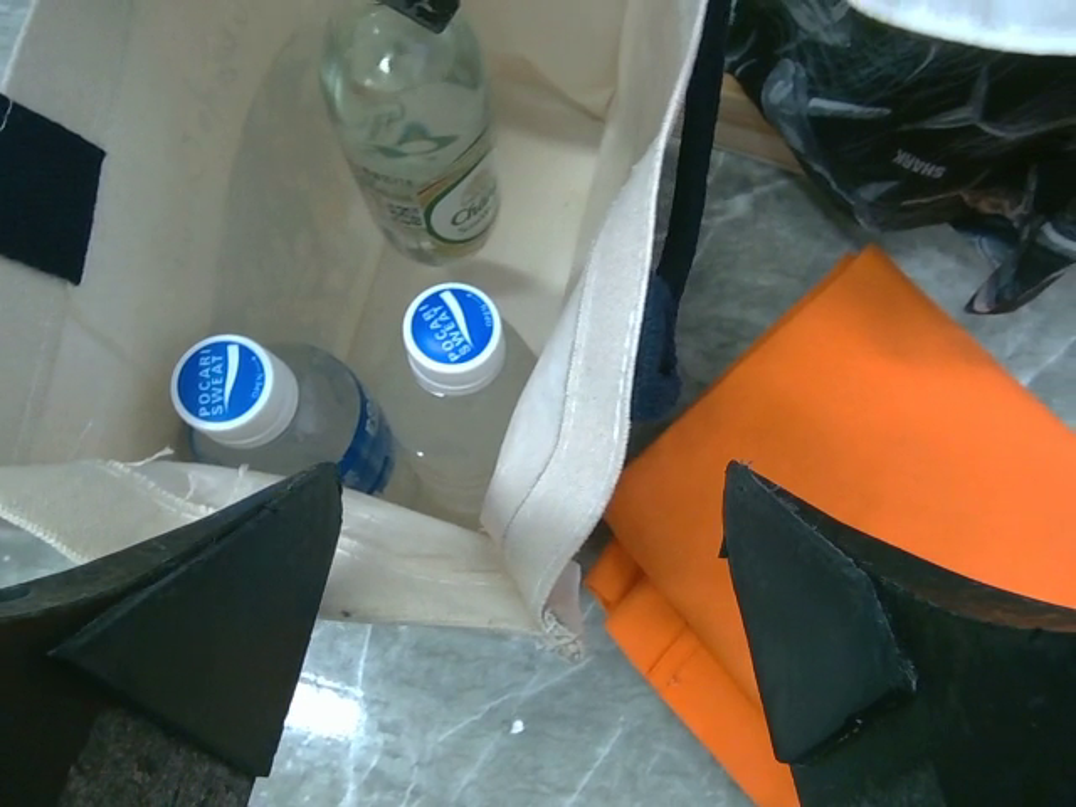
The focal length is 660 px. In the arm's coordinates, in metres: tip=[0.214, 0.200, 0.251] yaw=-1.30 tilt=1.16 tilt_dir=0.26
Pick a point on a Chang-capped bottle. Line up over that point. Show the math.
Chang-capped bottle: pixel (406, 84)
Where the gripper would land: (527, 492)
Offset right in the image ~ -0.047 m
Offset up in the image ~ 0.151 m
Image right, in the arm's axes = (cos(yaw), sin(yaw)) = (cos(-1.30), sin(-1.30)) = (0.267, -0.964)
Image up, in the arm's axes = (-sin(yaw), cos(yaw)) = (0.964, 0.267)
Move = offset right * image right + offset up * image up = -0.047 * (0.267, -0.964) + 0.151 * (0.964, 0.267) = (0.133, 0.086) m
Goal = tip + move = (0.214, 0.200) + (0.133, 0.086) = (0.347, 0.286) m
Distance to move = sqrt(0.133**2 + 0.086**2) = 0.158 m
Lined up before the move (within 0.02 m)? 0.158 >= 0.02, so no
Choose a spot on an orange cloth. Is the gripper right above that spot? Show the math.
Orange cloth: pixel (865, 404)
Where the gripper would land: (527, 492)
Offset right in the image ~ 0.193 m
Offset up in the image ~ 0.083 m
Image right, in the arm's axes = (cos(yaw), sin(yaw)) = (cos(-1.30), sin(-1.30)) = (0.267, -0.964)
Image up, in the arm's axes = (-sin(yaw), cos(yaw)) = (0.964, 0.267)
Move = offset right * image right + offset up * image up = 0.193 * (0.267, -0.964) + 0.083 * (0.964, 0.267) = (0.132, -0.164) m
Goal = tip + move = (0.214, 0.200) + (0.132, -0.164) = (0.346, 0.036) m
Distance to move = sqrt(0.132**2 + (-0.164)**2) = 0.211 m
Lined up (within 0.02 m)? 0.211 >= 0.02, so no
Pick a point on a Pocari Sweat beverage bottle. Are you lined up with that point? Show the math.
Pocari Sweat beverage bottle: pixel (281, 411)
Where the gripper would land: (527, 492)
Offset right in the image ~ -0.075 m
Offset up in the image ~ 0.028 m
Image right, in the arm's axes = (cos(yaw), sin(yaw)) = (cos(-1.30), sin(-1.30)) = (0.267, -0.964)
Image up, in the arm's axes = (-sin(yaw), cos(yaw)) = (0.964, 0.267)
Move = offset right * image right + offset up * image up = -0.075 * (0.267, -0.964) + 0.028 * (0.964, 0.267) = (0.007, 0.080) m
Goal = tip + move = (0.214, 0.200) + (0.007, 0.080) = (0.221, 0.280) m
Distance to move = sqrt(0.007**2 + 0.080**2) = 0.080 m
Lined up (within 0.02 m)? 0.080 >= 0.02, so no
